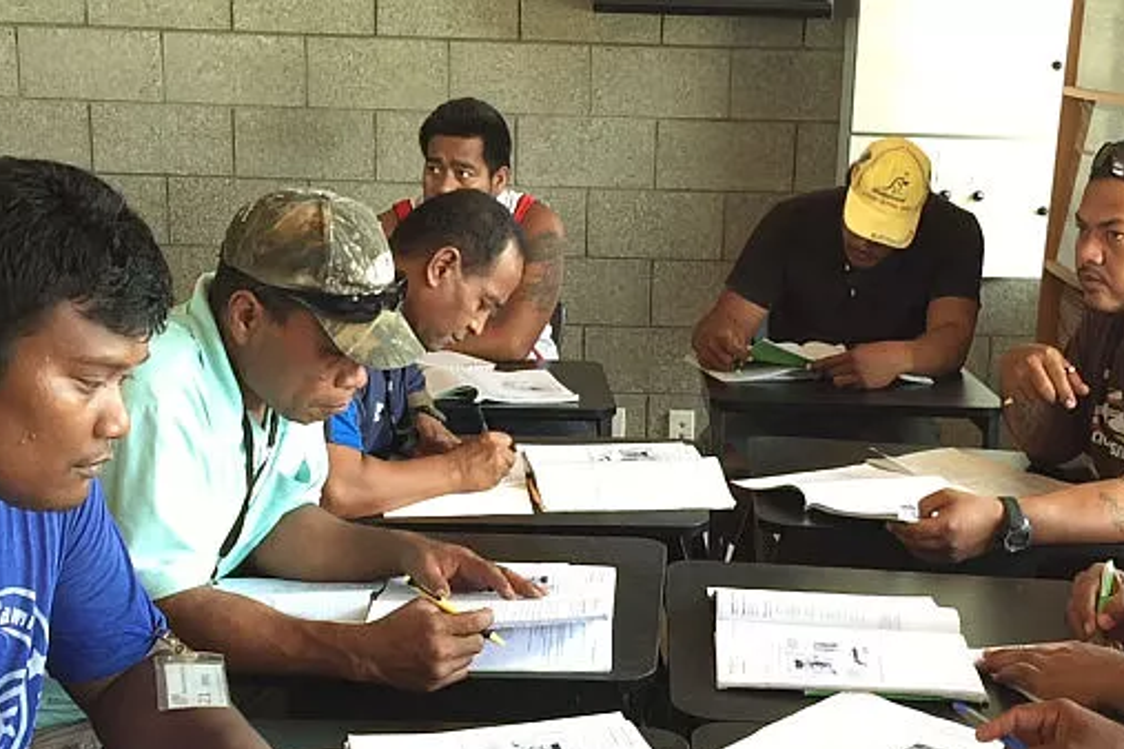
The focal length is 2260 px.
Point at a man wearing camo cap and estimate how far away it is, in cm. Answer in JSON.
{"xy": [269, 453], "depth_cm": 260.7}
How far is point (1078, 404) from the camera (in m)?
3.371
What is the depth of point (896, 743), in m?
2.172
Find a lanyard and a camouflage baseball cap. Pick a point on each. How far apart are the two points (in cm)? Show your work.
Lanyard: at (249, 473), depth ≈ 255.0 cm
Camouflage baseball cap: at (327, 269), depth ≈ 244.7 cm
Offset in the image plane ≈ 24.2 cm
Depth offset = 255.0 - 244.7 = 10.3 cm
Distance = √(offset in the image plane² + depth offset²) = √(24.2² + 10.3²) = 26.3 cm
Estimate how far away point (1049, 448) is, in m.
3.371
